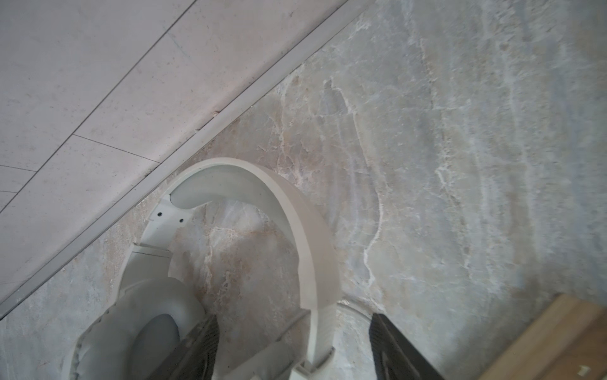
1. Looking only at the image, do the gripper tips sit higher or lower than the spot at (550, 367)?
In the image, the gripper tips appear higher than the spot at (550, 367).
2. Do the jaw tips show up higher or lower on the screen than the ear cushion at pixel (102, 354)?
In the picture, the jaw tips appear higher than the ear cushion at pixel (102, 354).
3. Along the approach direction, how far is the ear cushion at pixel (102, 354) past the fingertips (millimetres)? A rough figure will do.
Approximately 23 millimeters.
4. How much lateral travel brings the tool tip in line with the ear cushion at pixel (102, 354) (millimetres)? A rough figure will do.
Roughly 124 millimeters to the left.
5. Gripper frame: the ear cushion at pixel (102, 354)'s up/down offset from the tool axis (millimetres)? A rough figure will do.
Should be 57 millimeters down.
